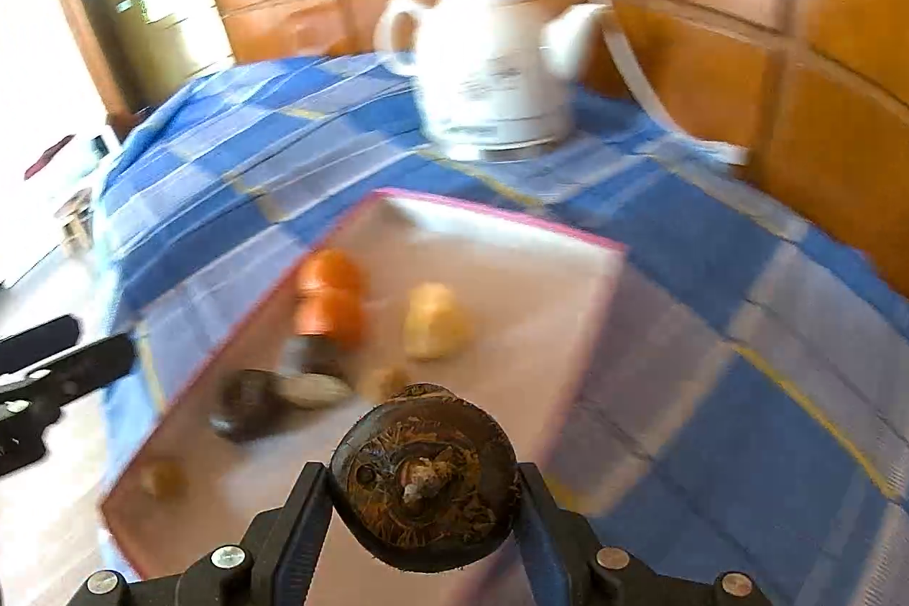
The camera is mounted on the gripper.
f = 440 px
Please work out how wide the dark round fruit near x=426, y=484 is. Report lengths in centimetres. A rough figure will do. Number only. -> 5
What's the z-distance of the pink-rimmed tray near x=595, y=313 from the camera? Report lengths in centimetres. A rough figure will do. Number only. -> 22
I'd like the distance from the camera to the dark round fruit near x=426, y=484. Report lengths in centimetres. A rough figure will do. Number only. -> 10
